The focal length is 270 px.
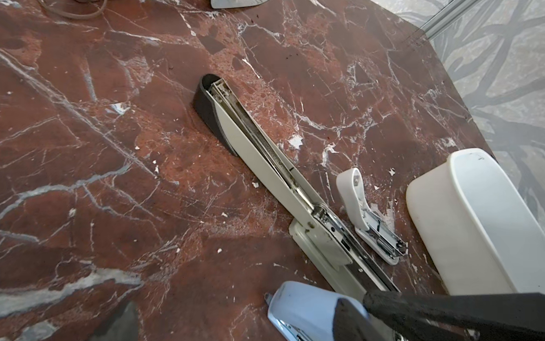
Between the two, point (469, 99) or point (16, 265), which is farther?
point (469, 99)

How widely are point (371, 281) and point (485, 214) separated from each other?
0.945ft

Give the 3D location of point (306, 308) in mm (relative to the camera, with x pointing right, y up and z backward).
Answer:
(20, -80, -180)

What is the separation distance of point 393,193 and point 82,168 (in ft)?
1.096

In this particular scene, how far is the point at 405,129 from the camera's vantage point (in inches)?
17.94

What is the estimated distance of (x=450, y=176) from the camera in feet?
1.042

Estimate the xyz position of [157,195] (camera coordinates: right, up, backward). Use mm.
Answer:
(-82, -17, -185)

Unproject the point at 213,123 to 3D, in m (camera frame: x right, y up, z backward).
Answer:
(-0.051, 0.037, -0.225)

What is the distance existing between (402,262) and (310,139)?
0.509 ft

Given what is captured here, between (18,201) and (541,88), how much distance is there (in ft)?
2.925

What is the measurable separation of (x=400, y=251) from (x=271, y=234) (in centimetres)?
14.8

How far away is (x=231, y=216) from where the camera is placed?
0.703ft

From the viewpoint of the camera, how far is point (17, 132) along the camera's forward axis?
146 mm

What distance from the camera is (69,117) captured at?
168 mm

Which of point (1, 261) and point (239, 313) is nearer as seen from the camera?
point (1, 261)

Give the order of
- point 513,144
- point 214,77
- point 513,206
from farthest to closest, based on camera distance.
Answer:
point 513,144 → point 513,206 → point 214,77

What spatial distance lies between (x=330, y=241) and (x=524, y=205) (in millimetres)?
318

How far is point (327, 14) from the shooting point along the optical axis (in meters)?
0.470

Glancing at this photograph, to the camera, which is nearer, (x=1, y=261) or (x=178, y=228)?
(x=1, y=261)

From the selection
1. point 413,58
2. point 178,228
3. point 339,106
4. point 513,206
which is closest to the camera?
point 178,228

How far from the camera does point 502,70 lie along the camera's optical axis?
27.77 inches

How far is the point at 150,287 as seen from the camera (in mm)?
162

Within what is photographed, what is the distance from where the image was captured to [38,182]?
145mm
